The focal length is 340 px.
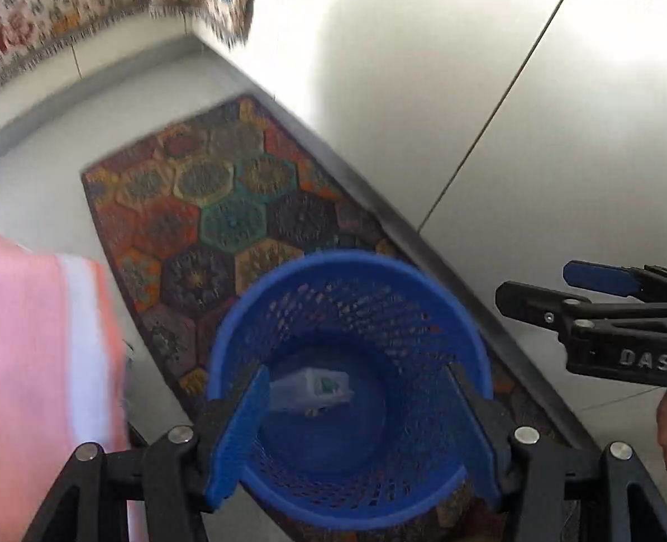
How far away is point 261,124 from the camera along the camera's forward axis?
0.737 meters

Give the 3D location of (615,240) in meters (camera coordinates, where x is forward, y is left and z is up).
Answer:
(0.264, -0.287, 0.033)

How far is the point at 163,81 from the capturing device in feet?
2.549

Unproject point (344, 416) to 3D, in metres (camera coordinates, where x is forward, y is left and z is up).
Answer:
(0.429, -0.013, -0.193)

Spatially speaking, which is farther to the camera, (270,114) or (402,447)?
(270,114)

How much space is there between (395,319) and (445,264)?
22.0 centimetres

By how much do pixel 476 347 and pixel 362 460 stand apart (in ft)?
0.762

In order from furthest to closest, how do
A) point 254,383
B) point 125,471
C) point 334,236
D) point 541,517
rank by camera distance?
point 334,236 → point 254,383 → point 125,471 → point 541,517

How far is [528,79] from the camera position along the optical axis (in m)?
0.257

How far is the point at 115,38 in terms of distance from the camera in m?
0.607

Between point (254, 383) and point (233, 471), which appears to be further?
point (254, 383)

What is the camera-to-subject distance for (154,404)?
1.450 feet

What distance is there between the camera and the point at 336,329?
17.86 inches

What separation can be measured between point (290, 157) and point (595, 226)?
58.8 centimetres

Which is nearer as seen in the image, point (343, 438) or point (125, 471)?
point (125, 471)

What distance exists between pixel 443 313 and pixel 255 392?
0.249 m

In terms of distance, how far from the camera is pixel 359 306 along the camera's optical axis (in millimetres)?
402

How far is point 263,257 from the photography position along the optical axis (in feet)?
1.910

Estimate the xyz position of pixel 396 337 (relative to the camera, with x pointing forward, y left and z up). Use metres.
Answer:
(0.405, -0.076, -0.081)

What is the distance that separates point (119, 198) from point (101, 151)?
0.180 metres

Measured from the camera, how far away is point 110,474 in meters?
0.062

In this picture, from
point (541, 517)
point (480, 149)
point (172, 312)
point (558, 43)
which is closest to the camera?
point (541, 517)

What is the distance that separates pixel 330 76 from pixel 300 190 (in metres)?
0.240
